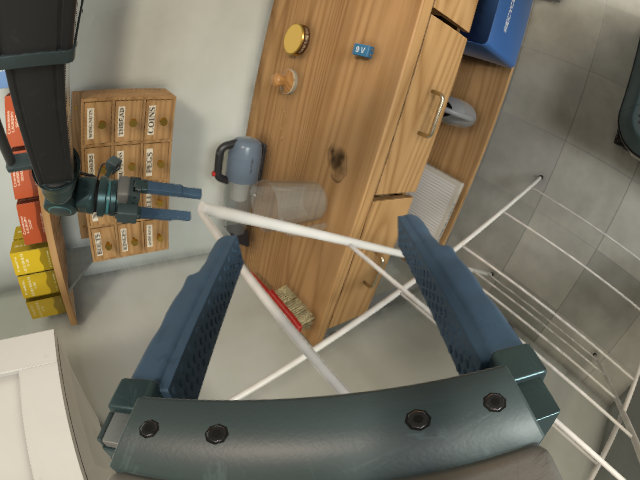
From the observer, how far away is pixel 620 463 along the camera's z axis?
52.6cm

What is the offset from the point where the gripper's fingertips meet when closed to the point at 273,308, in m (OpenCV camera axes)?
(-0.031, 0.048, 0.058)

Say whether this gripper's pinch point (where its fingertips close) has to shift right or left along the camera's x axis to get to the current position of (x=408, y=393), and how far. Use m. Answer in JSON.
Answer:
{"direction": "right", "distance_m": 0.018}

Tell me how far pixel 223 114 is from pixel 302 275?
0.559m

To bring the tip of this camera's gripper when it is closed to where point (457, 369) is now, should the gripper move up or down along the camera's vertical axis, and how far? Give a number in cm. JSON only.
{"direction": "down", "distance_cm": 3.9}

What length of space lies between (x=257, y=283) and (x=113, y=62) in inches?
32.53

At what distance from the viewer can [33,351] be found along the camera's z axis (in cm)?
35.6

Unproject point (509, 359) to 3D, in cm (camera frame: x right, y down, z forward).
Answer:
(4.7, 2.9, 6.9)

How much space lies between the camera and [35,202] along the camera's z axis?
0.551 meters

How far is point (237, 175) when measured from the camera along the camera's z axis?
94.6 cm

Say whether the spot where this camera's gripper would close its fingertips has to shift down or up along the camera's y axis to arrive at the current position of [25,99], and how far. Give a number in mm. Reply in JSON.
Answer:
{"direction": "up", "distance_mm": 124}

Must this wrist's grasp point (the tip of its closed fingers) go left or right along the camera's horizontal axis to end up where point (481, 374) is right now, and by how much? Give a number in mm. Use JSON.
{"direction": "right", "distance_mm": 33}

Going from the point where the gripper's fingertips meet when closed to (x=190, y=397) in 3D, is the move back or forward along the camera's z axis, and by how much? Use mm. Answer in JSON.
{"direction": "back", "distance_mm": 81}

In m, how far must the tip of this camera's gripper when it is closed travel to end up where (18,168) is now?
0.423

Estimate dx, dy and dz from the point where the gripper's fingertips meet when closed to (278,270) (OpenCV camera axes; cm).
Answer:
(-12.7, 9.4, 85.0)

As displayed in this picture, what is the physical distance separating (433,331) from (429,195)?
0.530 m

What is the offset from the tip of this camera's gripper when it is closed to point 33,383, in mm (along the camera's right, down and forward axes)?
(-405, 203, 148)

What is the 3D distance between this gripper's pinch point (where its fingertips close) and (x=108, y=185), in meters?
0.468

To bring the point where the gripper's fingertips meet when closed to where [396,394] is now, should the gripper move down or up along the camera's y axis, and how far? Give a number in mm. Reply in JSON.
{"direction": "down", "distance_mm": 29}

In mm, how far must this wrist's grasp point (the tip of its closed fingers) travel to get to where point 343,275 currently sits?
660
